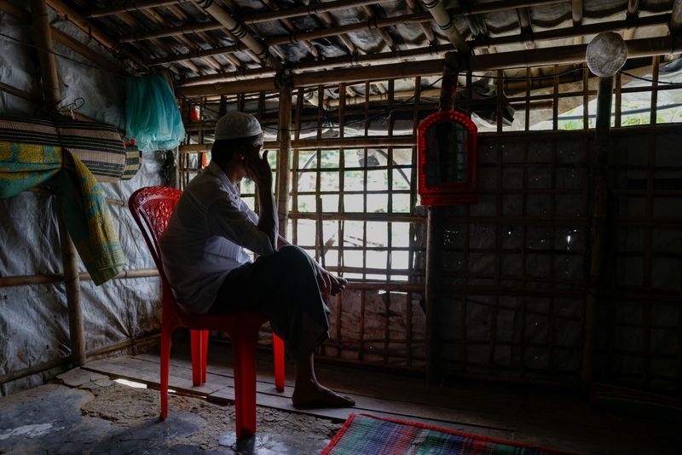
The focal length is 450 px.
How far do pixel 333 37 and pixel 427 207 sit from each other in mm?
1328

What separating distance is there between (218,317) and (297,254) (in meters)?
0.46

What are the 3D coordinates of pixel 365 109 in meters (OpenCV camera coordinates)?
(0.19, -0.90, 3.42)

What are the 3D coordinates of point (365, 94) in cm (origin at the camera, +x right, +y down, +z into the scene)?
(19, -106, 354)

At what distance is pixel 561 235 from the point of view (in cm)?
285

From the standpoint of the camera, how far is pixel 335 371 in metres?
3.17

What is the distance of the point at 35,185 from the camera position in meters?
2.51

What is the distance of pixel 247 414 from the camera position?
1980mm

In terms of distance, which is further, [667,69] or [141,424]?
[667,69]

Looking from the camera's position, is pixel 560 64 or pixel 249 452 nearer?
pixel 249 452

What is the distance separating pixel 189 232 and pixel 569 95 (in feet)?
8.21

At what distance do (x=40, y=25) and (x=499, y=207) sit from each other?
3.08 metres

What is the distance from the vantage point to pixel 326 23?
9.64ft

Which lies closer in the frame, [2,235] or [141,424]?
[141,424]

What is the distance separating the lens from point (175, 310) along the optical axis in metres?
2.12

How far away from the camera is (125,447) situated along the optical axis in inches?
76.0

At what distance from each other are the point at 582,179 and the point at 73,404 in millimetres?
3210

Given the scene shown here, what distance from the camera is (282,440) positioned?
6.59 feet

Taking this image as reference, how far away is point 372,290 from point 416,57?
1.67 m

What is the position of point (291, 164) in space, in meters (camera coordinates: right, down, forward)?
(-0.40, -0.50, 3.59)

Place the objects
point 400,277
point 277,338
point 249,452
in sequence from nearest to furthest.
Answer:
point 249,452 → point 277,338 → point 400,277

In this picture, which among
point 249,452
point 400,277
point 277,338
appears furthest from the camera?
point 400,277

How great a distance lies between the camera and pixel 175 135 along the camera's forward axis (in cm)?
341
